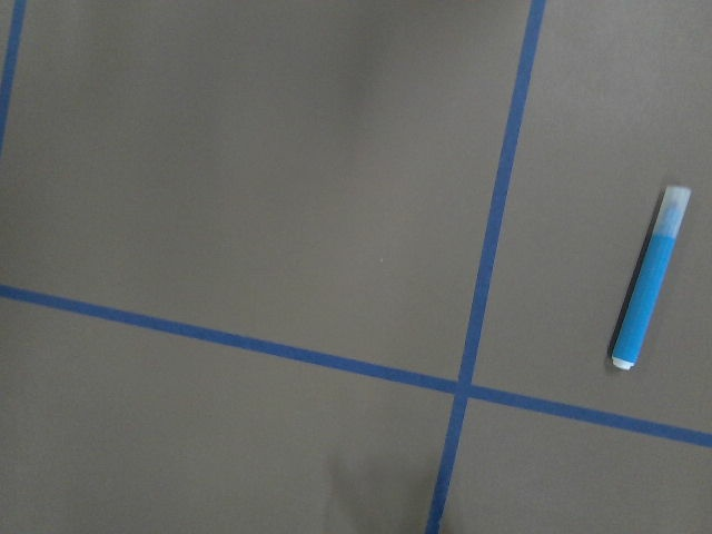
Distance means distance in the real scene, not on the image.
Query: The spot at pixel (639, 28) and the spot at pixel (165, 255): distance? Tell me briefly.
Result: Straight line: 38.5 cm.
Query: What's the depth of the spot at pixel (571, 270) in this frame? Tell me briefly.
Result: Maybe 37.0 cm.
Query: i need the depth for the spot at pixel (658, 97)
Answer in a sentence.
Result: Its depth is about 36.1 cm.
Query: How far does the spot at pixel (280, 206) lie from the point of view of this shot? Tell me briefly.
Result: Roughly 39.3 cm from the viewpoint.
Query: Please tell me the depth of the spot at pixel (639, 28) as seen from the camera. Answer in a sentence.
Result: I'd say 36.1 cm.
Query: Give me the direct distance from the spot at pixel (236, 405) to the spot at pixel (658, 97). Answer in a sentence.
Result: It's about 38.2 cm.
